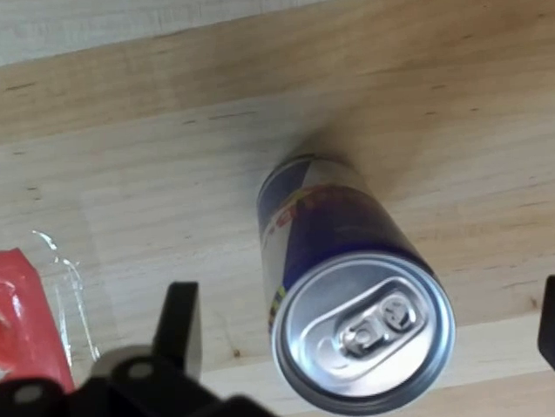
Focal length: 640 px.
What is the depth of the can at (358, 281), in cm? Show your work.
Real size ≈ 4.8 cm
Edge pixels: (265, 291), (435, 274)
Size in pixels = √((435 − 265)² + (291 − 274)²) = 171 px
Depth = focal length × real size / size in pixels = 640 × 4.8 / 171 = 18.0 cm
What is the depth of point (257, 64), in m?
0.269
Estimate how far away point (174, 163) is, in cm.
28.2
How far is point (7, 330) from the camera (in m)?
0.305
